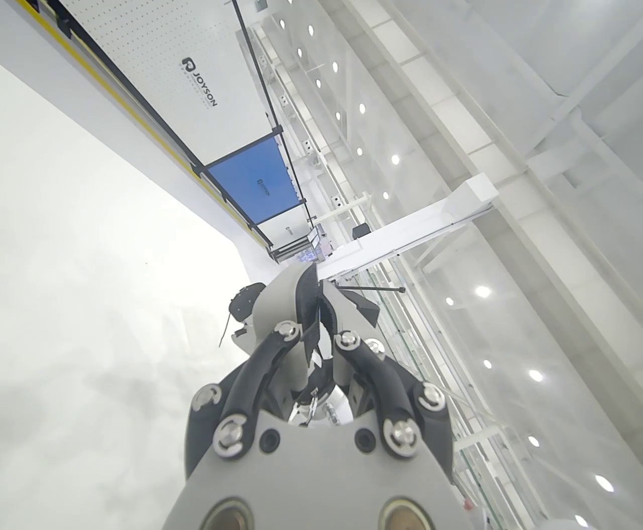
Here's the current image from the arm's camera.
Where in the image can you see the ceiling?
x=503, y=125
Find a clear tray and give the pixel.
I can't see the clear tray here.
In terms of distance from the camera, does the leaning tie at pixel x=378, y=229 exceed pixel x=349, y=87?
I'd need a view that shows the leaning tie, and this one doesn't.
